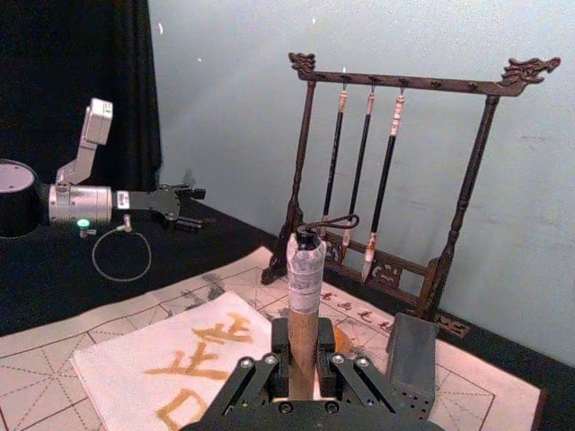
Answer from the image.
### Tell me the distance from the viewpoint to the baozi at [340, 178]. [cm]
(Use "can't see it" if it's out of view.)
can't see it

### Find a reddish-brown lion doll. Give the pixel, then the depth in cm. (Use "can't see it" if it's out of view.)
can't see it

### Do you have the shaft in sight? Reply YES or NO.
YES.

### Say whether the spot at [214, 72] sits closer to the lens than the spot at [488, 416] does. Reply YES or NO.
NO.

